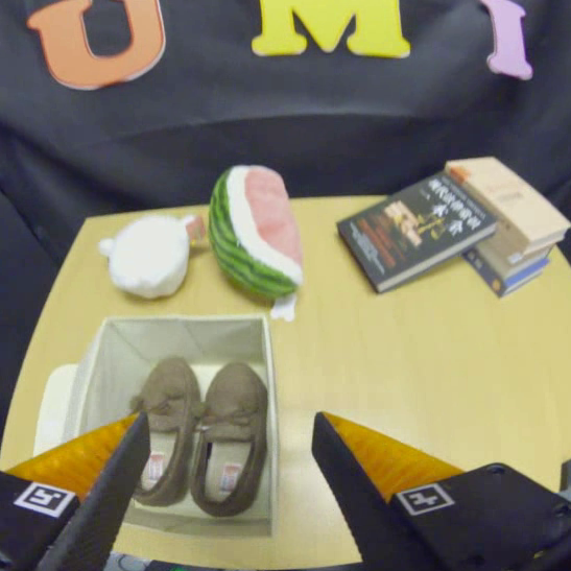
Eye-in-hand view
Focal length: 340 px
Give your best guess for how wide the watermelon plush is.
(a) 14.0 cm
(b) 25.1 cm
a
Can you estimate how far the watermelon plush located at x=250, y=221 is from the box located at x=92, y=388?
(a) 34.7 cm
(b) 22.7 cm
a
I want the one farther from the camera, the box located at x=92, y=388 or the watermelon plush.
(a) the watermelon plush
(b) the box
a
